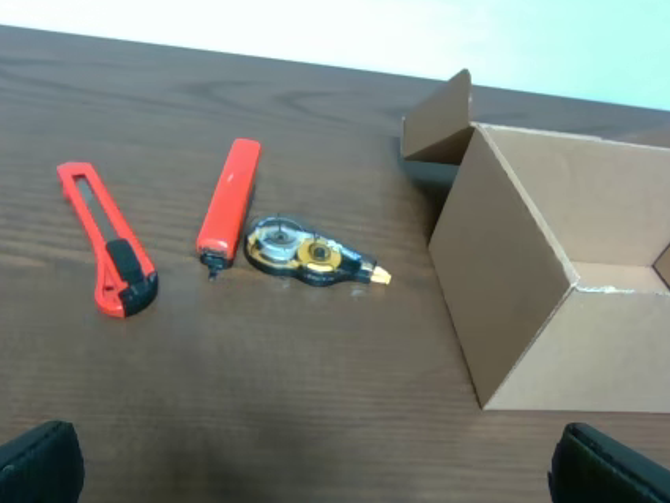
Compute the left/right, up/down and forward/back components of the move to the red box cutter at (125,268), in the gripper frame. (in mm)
107mm to the left; 55mm down; 191mm forward
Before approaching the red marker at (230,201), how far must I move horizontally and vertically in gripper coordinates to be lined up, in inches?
2.0in to the left; 1.1in down
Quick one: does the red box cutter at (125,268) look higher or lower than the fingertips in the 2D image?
higher
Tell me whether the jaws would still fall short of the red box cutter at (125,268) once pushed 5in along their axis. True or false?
true
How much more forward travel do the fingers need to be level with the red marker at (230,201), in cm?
approx. 23.3cm
